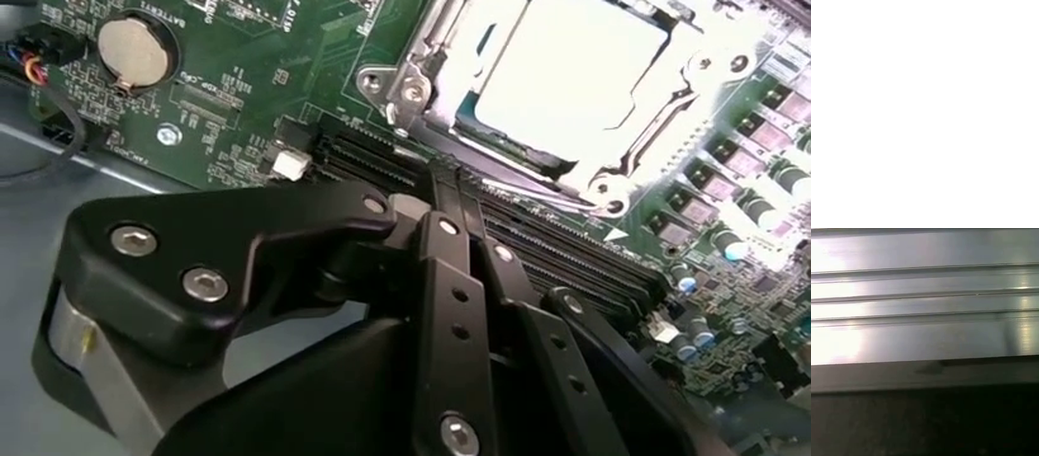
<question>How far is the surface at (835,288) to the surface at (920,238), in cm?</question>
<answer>8.5 cm</answer>
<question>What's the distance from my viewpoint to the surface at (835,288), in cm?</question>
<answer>21.3 cm</answer>
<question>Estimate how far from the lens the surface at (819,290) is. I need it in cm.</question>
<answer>21.3 cm</answer>
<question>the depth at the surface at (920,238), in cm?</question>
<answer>20.5 cm</answer>
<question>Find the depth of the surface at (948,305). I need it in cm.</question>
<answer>21.0 cm</answer>
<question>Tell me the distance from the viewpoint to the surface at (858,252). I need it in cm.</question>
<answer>20.9 cm</answer>
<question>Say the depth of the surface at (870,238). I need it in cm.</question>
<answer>20.9 cm</answer>
